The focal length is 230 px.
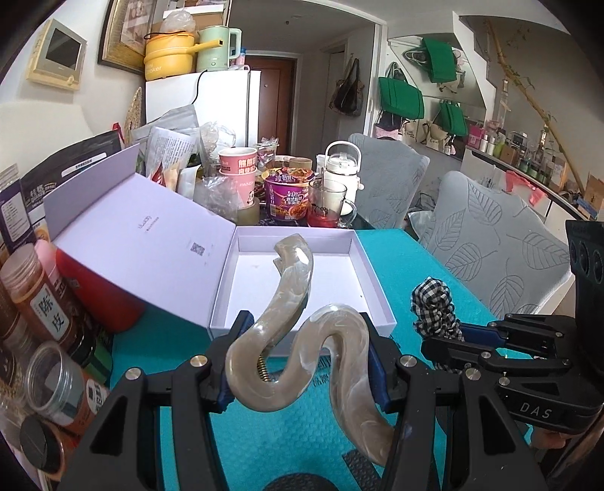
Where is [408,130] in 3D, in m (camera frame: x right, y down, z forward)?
(0.984, -1.135, 1.725)

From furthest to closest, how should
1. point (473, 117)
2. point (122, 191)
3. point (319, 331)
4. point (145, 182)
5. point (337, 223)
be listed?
point (473, 117) > point (337, 223) > point (145, 182) > point (122, 191) > point (319, 331)

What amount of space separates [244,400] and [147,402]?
0.036 meters

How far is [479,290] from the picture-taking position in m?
0.440

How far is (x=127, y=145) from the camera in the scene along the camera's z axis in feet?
1.392

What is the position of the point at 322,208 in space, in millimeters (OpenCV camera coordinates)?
(47, -100, 484)

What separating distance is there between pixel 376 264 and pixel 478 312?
22.9 cm

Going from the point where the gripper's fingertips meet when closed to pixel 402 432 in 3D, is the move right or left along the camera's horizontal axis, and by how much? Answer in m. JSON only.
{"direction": "right", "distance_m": 0.028}

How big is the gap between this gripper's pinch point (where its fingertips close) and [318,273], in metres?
0.272

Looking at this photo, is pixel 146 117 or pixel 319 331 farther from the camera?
pixel 146 117

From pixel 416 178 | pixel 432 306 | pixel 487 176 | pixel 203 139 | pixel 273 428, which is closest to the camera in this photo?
pixel 432 306

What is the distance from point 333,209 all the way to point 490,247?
0.411 meters

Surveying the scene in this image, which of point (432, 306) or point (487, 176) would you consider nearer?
point (432, 306)

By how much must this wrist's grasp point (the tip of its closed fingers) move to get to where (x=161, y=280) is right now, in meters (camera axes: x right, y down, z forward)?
(-0.156, -0.007, 0.095)

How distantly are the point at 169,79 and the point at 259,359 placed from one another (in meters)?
1.059

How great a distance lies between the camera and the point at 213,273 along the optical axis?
286 millimetres

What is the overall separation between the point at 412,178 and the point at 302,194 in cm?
41.0

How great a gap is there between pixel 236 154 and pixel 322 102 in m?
2.835

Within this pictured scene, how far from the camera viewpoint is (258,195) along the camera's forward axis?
2.069ft

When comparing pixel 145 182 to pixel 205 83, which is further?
pixel 205 83

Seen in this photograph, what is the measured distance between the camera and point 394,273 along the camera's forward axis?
41.3 centimetres

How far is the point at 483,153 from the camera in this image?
1110mm

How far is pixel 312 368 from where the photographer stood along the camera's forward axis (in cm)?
8.3

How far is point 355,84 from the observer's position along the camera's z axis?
1699 millimetres

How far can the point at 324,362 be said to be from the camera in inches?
10.50

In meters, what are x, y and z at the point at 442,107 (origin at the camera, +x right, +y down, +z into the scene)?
(1.411, -1.475, 1.635)

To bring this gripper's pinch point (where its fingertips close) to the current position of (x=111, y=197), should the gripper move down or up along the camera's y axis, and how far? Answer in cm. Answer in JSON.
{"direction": "up", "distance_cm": 11.8}
